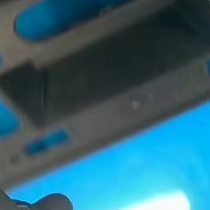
Q1. How far does the plate located at (116,62) lie from the point of view of this shot?
A1. I'd say 33.9 centimeters.

Q2. how far is it the surface at (90,70) to the plate located at (116,62)
A2. Roughly 2.1 centimeters.

Q3. Say how far the surface at (157,57) is from the surface at (177,37).
A3. Best guess: 2.3 centimeters.

Q4. What's the depth to the surface at (98,77)?
A4. The camera is 33.9 centimeters from the surface at (98,77).

Q5. Give me the depth of the surface at (90,70).
A5. It's 34.1 centimeters away.

